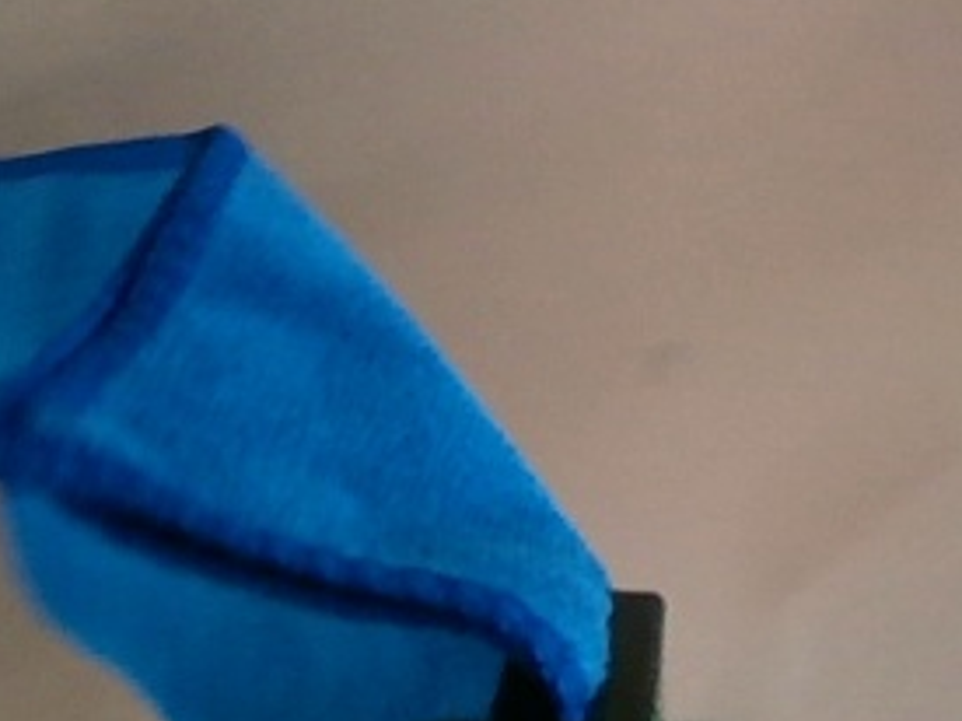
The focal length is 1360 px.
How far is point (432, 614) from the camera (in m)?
0.17
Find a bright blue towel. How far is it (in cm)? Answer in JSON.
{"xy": [267, 502], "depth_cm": 18.8}
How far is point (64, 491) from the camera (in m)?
0.19
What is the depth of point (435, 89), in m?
0.53
